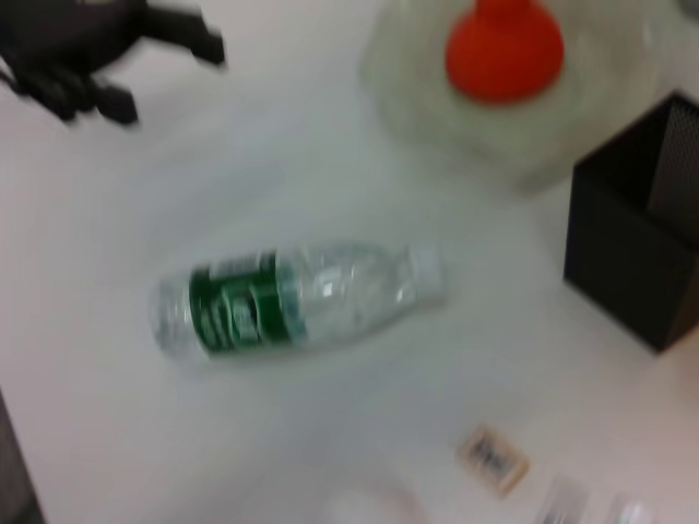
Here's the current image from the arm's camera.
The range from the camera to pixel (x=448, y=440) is 37.5cm.
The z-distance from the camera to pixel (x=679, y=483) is 33.8cm.
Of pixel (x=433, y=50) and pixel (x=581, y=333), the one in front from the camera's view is pixel (x=581, y=333).
